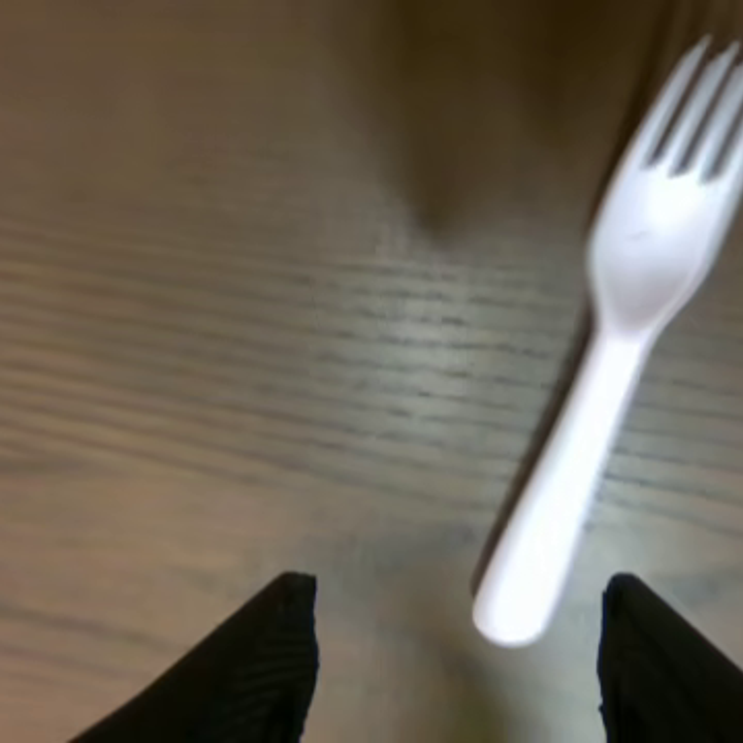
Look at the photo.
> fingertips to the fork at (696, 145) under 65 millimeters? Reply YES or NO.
NO
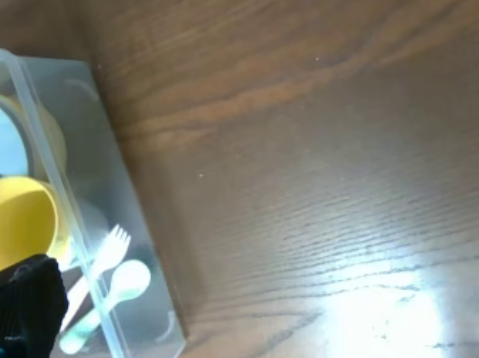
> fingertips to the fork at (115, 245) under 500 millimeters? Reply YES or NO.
YES
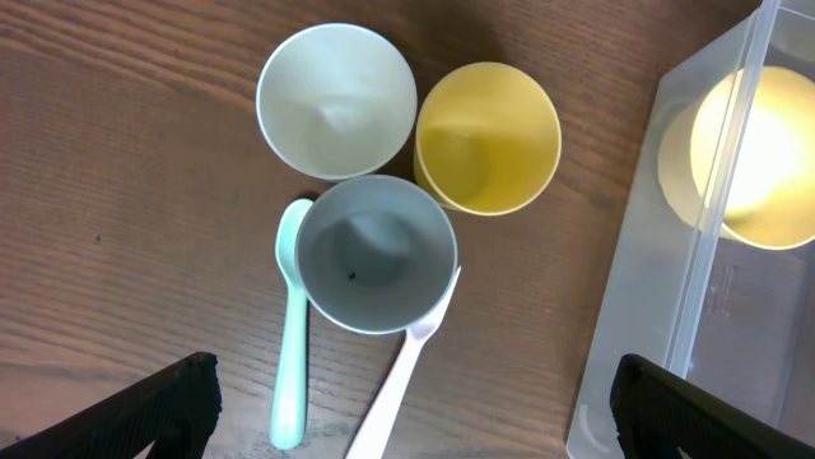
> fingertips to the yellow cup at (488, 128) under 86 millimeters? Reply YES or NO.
NO
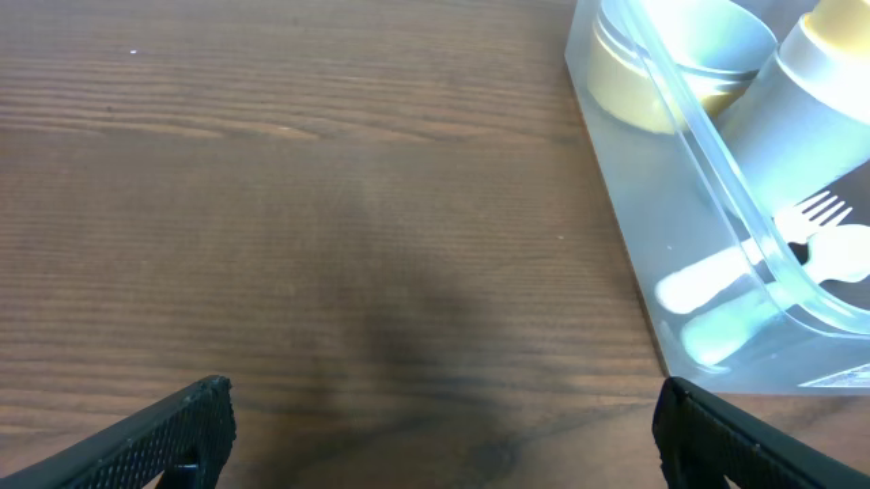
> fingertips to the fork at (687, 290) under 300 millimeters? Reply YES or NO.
YES
